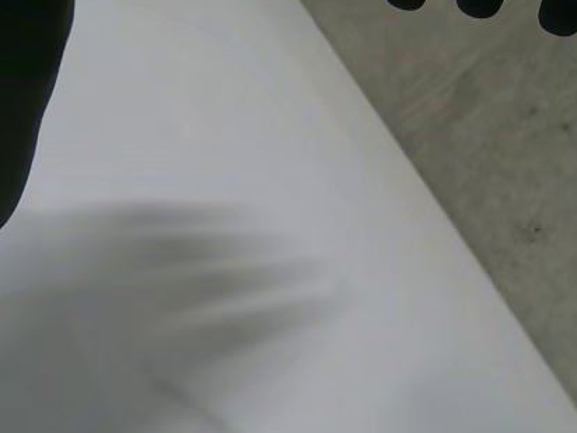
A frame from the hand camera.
> Would you say point (517, 69) is behind point (275, 101), depth-wise, from the camera's view?
yes
> Estimate the camera's range to point (282, 272).
Its depth is about 0.312 m.
> depth of point (439, 286)
It's roughly 0.491 m from the lens.
> How much distance separates the camera from point (490, 181)?
Roughly 0.644 m.
> What is the distance between point (490, 181) and point (282, 272), measured point to point?
That's roughly 0.418 m.
> Point (143, 359) and point (517, 69): distance?
Somewhere around 0.571 m.
> Is the separation between point (451, 76) and the camera under 1 m?
yes
> depth of point (143, 359)
It's about 0.210 m away.
